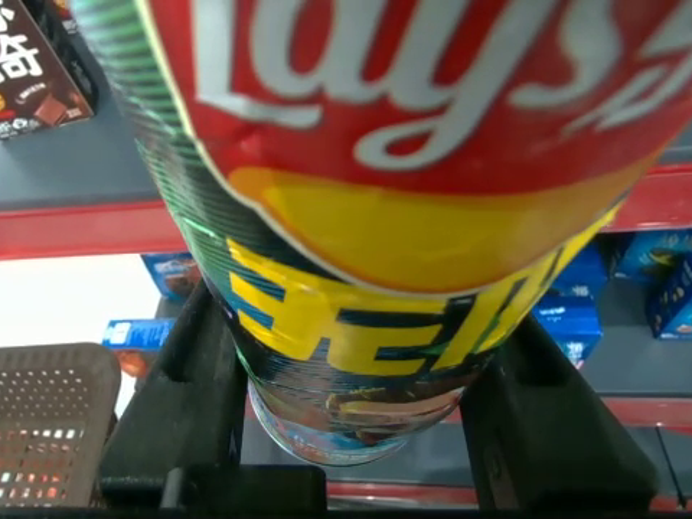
Operator: Estimate the camera's range to the red shelf lip at pixel (32,231). Answer in a sentence.
Robot: Along the camera's viewing axis, the red shelf lip at pixel (32,231) is 33.1 cm out.
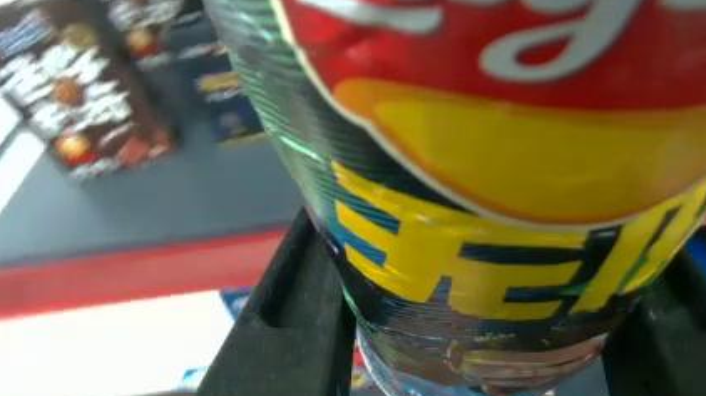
Operator: Estimate the camera's range to the held can at pixel (559,86). Answer in a sentence.
Robot: Along the camera's viewing axis, the held can at pixel (559,86) is 4.0 cm out.
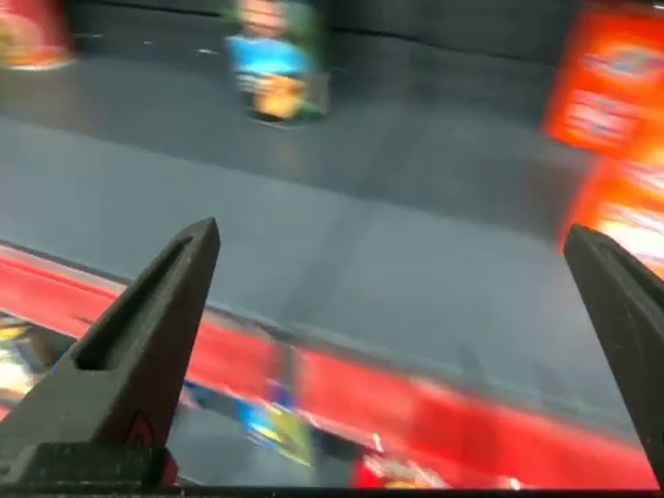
Operator: Estimate the camera's range to pixel (518,29). Answer in a sentence.
Robot: Along the camera's viewing axis, pixel (518,29) is 33.9 cm out.
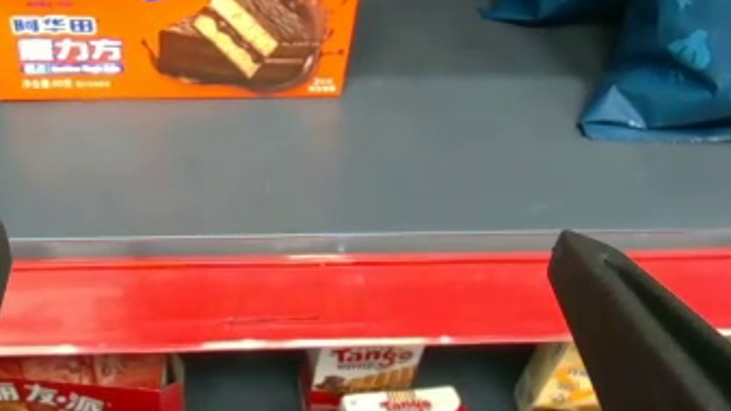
Operator: Estimate the camera's range to the red shelf lip at pixel (238,303). Answer in a sentence.
Robot: Along the camera's viewing axis, the red shelf lip at pixel (238,303) is 28.1 cm out.
